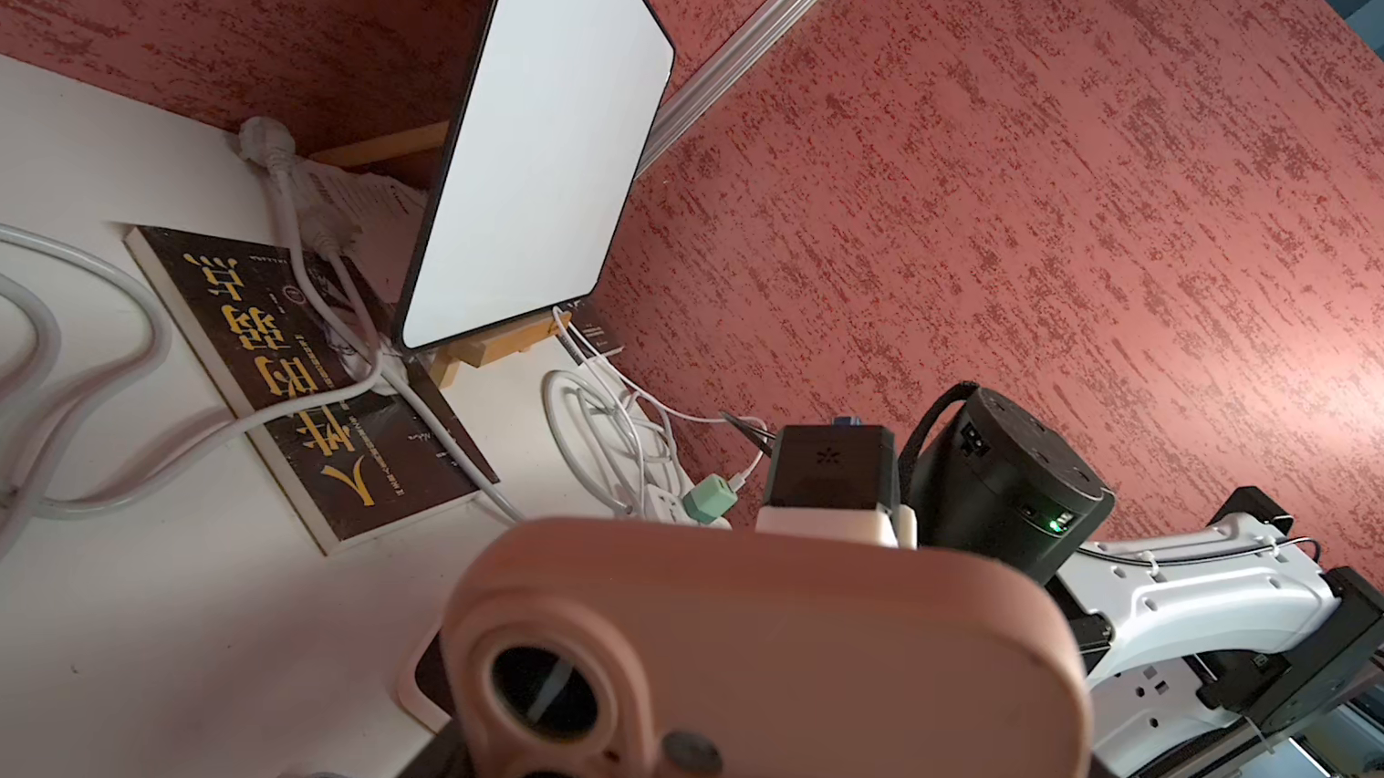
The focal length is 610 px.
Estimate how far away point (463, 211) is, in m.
0.393
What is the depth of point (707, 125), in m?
0.865
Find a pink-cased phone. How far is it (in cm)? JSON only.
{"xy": [694, 734], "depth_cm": 6.6}
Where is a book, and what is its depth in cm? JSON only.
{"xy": [359, 465], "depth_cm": 36.7}
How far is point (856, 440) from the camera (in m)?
0.149
